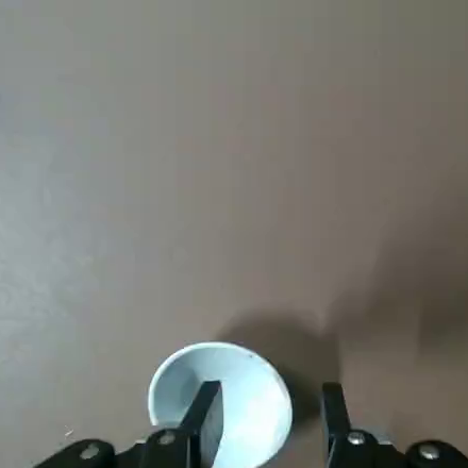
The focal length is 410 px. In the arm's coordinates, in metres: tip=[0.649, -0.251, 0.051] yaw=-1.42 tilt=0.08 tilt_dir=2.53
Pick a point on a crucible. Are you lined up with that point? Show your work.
Crucible: at (254, 411)
Going straight down, the gripper lands at: (280, 371)
Offset right in the image: about -0.012 m
Offset up in the image: about -0.021 m
Image right, in the arm's axes = (cos(yaw), sin(yaw)) = (cos(-1.42), sin(-1.42)) = (0.150, -0.989)
Image up, in the arm's axes = (-sin(yaw), cos(yaw)) = (0.989, 0.150)
Move = offset right * image right + offset up * image up = -0.012 * (0.150, -0.989) + (-0.021) * (0.989, 0.150) = (-0.023, 0.009) m
New position = tip + move = (0.649, -0.251) + (-0.023, 0.009) = (0.626, -0.242) m
Distance to move = sqrt((-0.023)^2 + 0.009^2) = 0.025 m
Lined up (within 0.02 m)? 0.025 >= 0.02, so no
